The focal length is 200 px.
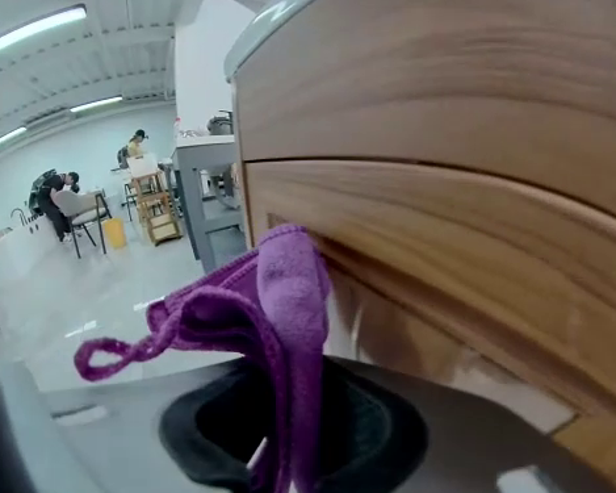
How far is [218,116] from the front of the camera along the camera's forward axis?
8.687 feet

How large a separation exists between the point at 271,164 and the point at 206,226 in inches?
33.05

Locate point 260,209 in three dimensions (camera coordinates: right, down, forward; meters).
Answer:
(-0.039, -0.031, 0.160)

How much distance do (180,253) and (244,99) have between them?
1.919m

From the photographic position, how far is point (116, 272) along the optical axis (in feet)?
4.426

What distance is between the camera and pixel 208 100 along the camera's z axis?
2425 mm

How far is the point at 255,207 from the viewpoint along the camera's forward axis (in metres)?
0.167

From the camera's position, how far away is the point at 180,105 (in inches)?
86.18

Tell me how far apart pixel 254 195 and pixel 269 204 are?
27 millimetres

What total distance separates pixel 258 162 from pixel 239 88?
64 mm

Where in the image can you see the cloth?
(271, 316)

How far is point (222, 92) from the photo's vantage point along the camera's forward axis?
2528 mm

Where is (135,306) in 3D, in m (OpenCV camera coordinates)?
(-1.119, 0.387, 1.003)

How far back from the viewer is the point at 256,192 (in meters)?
0.157

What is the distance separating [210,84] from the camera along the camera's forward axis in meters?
2.332
